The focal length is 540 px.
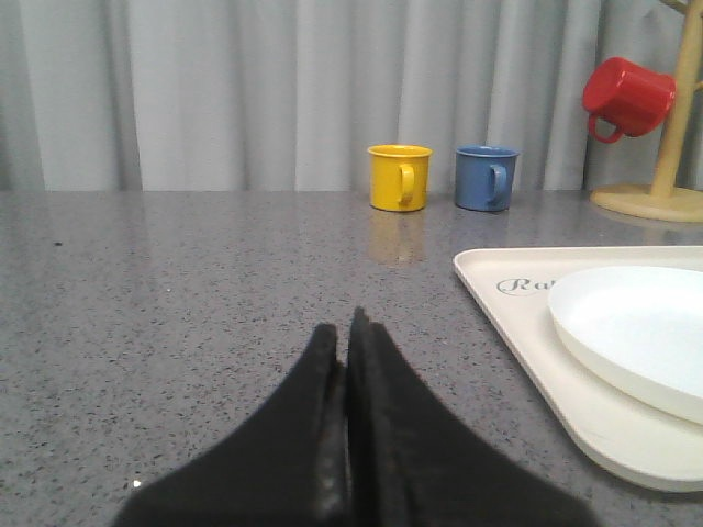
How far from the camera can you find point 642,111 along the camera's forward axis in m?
0.607

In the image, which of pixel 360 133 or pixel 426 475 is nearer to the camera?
pixel 426 475

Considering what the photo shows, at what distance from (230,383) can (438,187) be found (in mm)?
515

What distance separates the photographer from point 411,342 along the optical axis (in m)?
0.339

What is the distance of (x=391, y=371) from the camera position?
0.311 feet

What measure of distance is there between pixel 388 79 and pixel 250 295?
0.412 m

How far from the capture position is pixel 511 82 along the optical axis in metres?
0.701

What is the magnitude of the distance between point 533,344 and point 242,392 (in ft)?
0.586

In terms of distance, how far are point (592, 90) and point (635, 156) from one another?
161 millimetres

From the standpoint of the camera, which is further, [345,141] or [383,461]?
[345,141]

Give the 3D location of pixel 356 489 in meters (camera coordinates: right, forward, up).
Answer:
(0.001, 0.092, -0.042)

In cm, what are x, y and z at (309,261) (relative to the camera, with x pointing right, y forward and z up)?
(-3.8, 47.2, -2.0)

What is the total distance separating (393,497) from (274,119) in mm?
678

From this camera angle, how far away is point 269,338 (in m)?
0.340

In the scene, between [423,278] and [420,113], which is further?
[420,113]

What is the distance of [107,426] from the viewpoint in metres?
0.258

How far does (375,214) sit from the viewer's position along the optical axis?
62.5 cm

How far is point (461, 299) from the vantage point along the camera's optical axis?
0.402 m

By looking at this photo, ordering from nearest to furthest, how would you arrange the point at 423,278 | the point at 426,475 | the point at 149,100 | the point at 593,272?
the point at 426,475 → the point at 593,272 → the point at 423,278 → the point at 149,100

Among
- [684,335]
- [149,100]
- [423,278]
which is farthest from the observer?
[149,100]

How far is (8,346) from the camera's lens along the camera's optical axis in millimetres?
329

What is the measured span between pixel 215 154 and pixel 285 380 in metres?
0.645

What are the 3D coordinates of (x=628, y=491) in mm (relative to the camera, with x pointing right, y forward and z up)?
(114, 224, -104)
